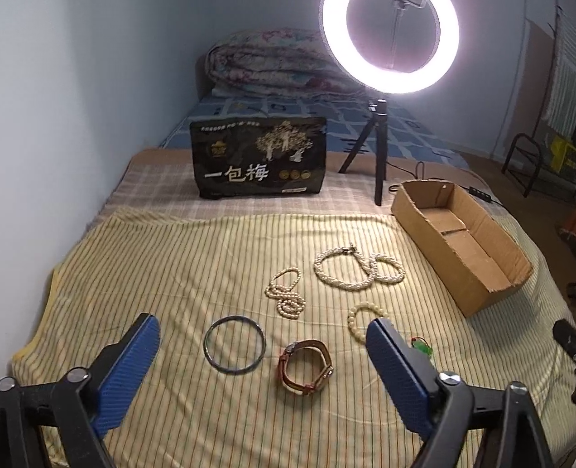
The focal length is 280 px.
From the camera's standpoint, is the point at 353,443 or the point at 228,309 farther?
the point at 228,309

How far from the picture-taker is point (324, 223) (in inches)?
18.41

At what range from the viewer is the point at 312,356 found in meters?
0.292

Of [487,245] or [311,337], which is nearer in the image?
[311,337]

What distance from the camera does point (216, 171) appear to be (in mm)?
469

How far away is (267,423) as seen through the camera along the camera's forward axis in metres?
0.231

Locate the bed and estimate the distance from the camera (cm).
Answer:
(168, 273), 35.4 cm

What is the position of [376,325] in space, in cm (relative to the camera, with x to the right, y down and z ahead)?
(3.5, 3.4, 10.0)

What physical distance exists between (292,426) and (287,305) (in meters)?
0.151

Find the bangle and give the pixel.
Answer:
(234, 343)

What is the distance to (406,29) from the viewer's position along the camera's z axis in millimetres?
356

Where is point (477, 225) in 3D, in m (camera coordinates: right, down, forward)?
(0.378, -0.019, 0.461)

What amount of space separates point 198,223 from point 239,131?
16.8 cm

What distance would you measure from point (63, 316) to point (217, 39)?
150.0 centimetres

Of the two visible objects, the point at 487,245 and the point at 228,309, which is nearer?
the point at 228,309

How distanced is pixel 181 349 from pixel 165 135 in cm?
71.4

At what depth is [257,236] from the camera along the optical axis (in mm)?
427

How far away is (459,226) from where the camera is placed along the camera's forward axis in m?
0.488

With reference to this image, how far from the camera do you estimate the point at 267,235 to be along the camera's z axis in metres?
0.430
